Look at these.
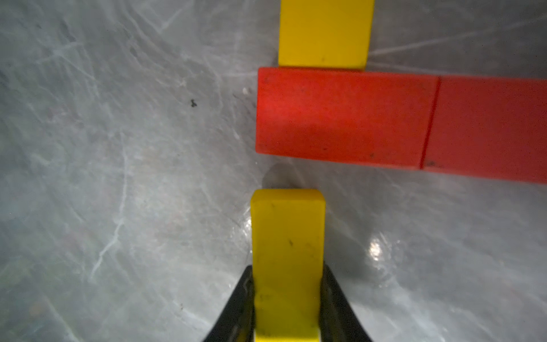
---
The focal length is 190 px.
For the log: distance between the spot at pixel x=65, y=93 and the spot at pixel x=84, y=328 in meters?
0.145

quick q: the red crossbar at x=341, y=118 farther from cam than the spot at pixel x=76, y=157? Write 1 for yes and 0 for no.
0

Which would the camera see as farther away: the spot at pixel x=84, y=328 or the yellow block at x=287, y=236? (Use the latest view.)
spot at pixel x=84, y=328

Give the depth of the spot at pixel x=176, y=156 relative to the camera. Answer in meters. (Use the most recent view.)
0.095

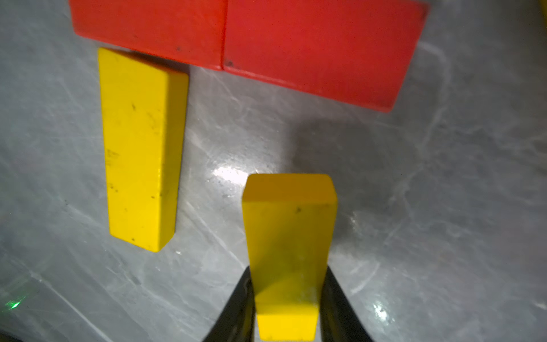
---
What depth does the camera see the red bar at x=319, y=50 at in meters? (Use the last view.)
0.063

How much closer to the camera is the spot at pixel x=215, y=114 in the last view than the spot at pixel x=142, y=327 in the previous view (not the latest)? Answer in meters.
0.033

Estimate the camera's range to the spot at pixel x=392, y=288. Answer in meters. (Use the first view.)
0.091

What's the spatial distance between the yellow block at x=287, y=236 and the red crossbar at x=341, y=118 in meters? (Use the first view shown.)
0.048

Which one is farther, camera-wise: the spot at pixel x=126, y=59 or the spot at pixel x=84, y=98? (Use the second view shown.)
spot at pixel x=84, y=98

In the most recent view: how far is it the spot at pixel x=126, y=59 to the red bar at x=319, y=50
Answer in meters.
0.073

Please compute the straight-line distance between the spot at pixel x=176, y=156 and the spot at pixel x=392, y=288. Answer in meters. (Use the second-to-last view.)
0.121

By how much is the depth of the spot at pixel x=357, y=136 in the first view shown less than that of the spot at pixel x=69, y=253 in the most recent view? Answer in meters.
0.076

